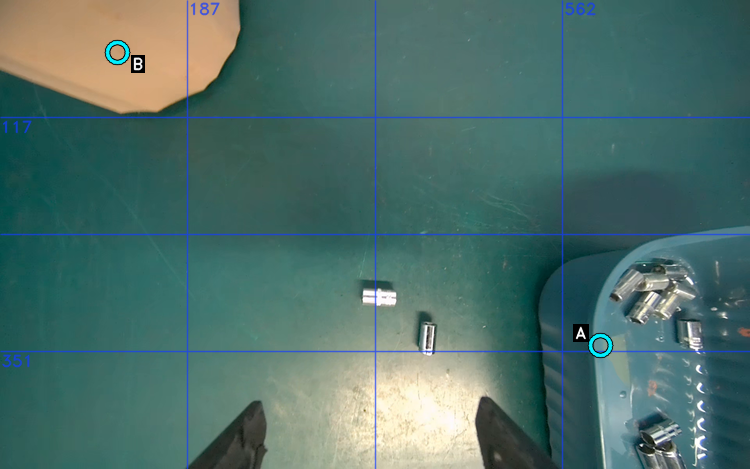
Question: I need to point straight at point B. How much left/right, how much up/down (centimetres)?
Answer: 13.3cm to the left and 11.0cm up in the end effector's frame.

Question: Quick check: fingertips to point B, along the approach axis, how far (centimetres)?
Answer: I'd say 10.2cm.

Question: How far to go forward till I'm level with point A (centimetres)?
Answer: 4.5cm along the approach axis.

